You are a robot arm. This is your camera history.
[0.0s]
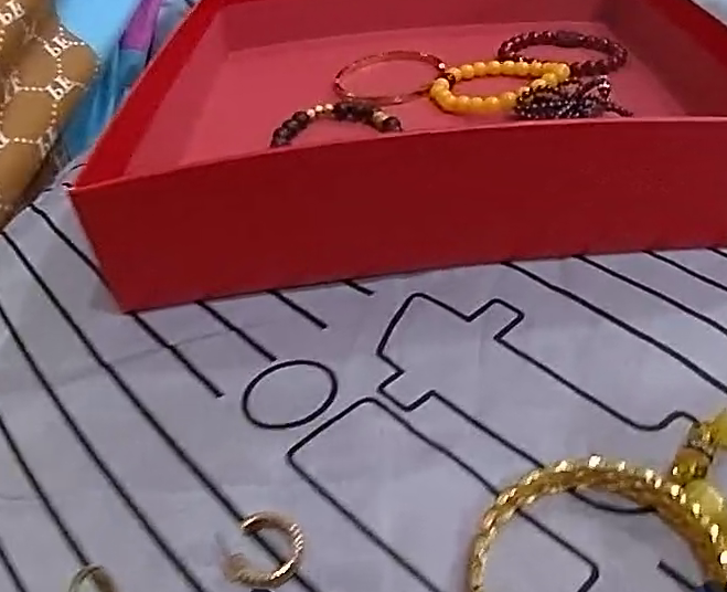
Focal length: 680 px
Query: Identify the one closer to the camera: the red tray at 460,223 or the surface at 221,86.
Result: red tray at 460,223
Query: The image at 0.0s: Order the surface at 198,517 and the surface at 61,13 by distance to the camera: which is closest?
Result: surface at 198,517
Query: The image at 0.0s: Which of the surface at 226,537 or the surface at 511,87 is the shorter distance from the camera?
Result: surface at 226,537
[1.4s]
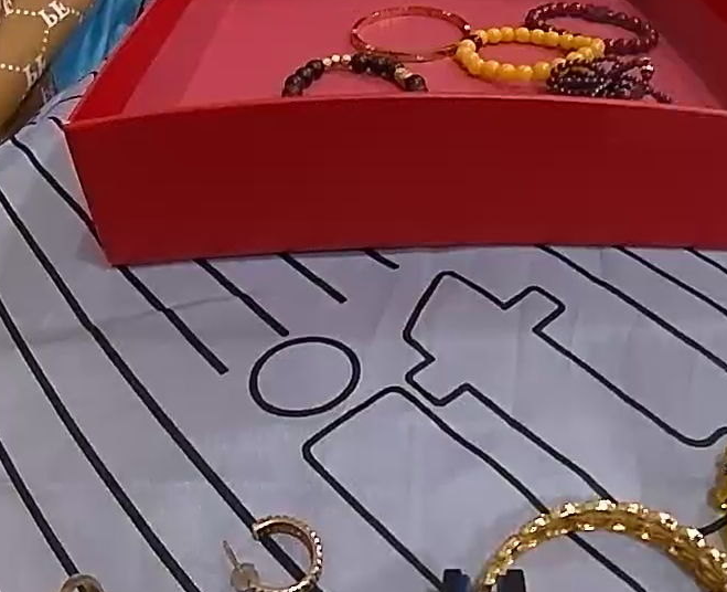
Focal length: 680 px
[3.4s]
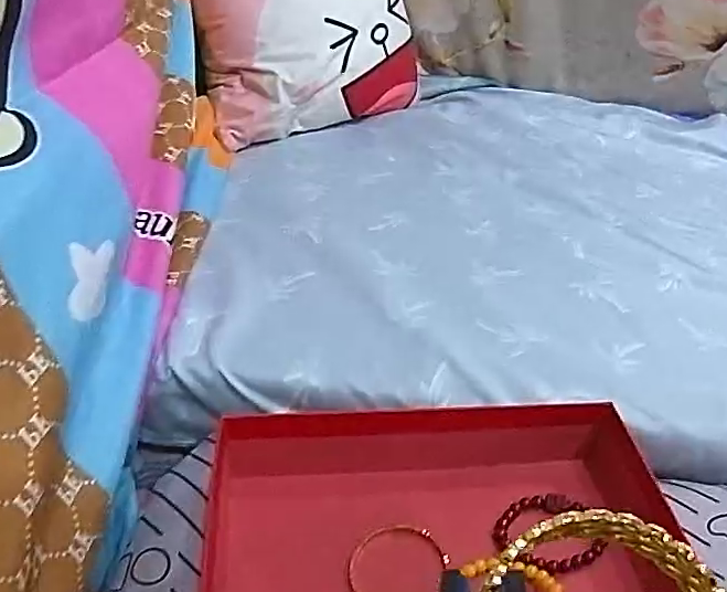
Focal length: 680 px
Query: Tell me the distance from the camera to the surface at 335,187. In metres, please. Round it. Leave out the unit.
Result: 0.71
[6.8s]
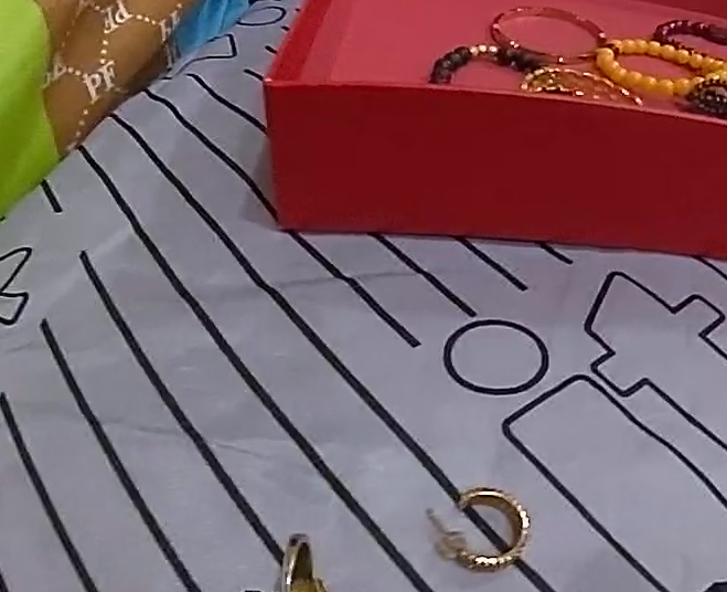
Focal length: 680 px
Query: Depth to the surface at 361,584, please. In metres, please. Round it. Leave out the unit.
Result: 0.12
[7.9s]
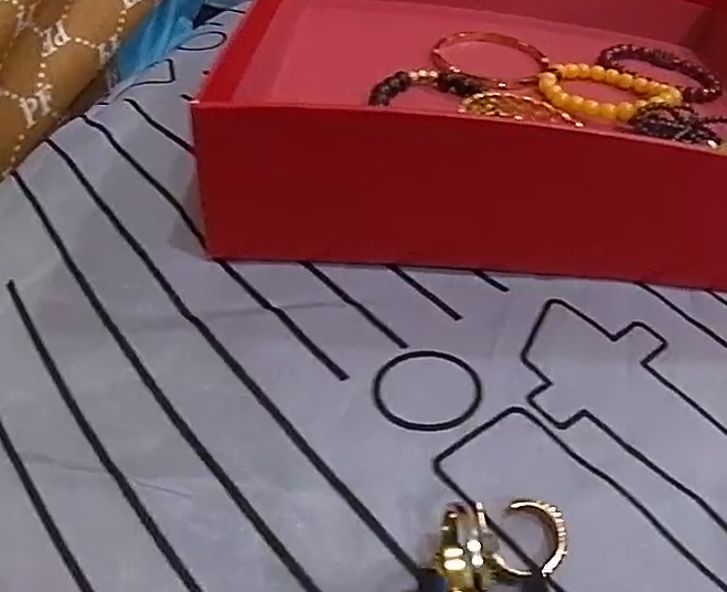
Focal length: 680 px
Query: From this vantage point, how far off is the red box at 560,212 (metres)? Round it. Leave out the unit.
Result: 0.18
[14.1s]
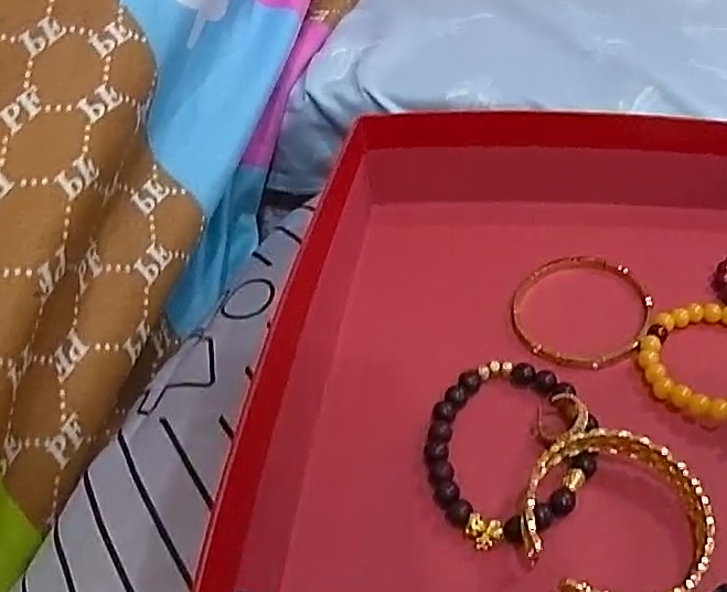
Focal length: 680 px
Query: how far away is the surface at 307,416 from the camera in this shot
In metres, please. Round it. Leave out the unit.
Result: 0.22
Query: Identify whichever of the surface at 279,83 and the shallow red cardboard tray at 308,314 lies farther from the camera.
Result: surface at 279,83
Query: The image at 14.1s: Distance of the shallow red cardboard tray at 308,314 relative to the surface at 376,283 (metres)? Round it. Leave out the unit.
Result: 0.06
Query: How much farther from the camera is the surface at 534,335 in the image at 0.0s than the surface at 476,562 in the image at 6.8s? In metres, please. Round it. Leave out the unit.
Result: 0.06
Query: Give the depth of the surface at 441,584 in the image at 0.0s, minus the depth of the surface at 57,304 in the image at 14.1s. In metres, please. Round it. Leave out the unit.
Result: -0.10
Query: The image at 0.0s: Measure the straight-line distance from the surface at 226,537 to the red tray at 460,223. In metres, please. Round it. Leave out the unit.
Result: 0.11
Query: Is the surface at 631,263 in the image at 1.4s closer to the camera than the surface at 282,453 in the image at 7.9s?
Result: No.
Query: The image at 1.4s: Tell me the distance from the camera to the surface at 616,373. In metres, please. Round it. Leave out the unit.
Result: 0.16
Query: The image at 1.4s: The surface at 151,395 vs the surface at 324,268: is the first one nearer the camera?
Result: Yes.
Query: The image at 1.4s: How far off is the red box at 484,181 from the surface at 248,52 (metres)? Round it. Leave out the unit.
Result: 0.17
